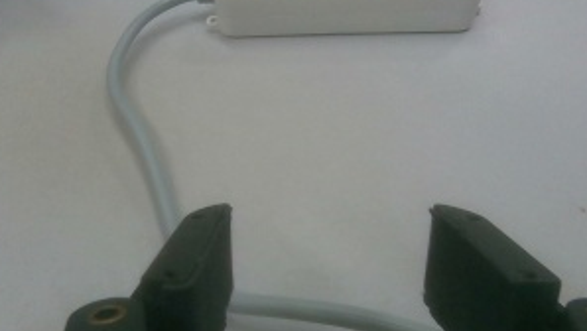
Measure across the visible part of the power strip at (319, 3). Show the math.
True size: about 16.2 cm
Opposite edges: (215, 3), (479, 3)
Size in the image = 479 - 215 = 264 px
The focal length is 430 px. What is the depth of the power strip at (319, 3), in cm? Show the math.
Depth = focal length * true size / size in the image = 430 * 16.2 / 264 = 26.4 cm
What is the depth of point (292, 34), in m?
0.277
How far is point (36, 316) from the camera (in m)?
0.159
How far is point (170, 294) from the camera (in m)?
0.068
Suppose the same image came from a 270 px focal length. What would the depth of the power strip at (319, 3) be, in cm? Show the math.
Depth = focal length * true size / size in the image = 270 * 16.2 / 264 = 16.6 cm
